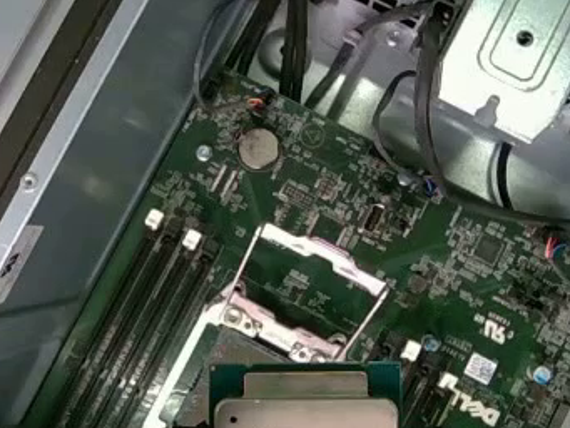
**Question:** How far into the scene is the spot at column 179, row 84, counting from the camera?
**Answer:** ~29.4cm

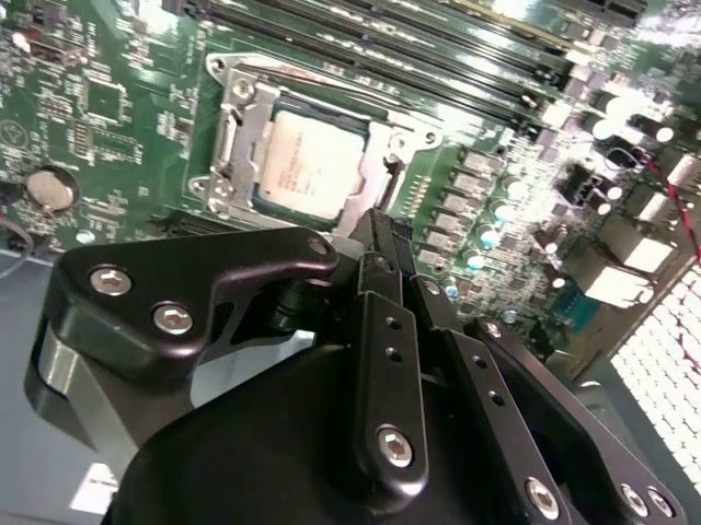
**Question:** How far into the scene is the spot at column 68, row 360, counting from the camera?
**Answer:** ~7.1cm

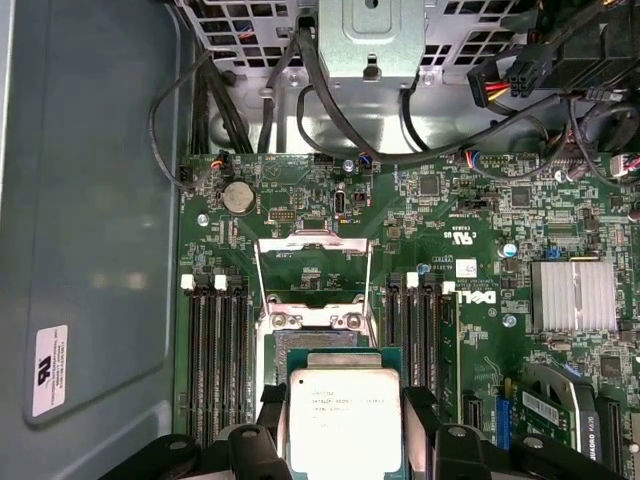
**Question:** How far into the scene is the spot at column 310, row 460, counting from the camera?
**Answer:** ~14.5cm

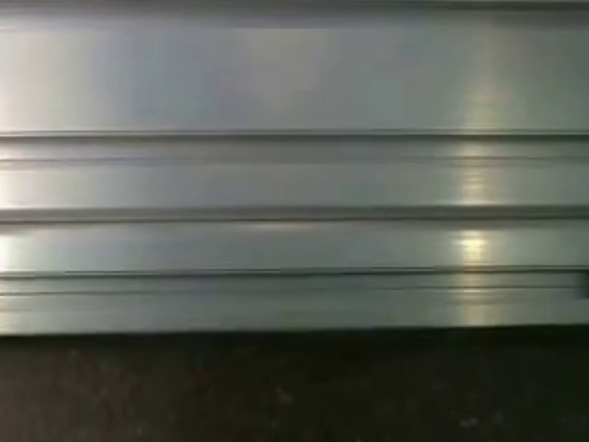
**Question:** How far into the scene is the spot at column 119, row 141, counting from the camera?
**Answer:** ~22.0cm

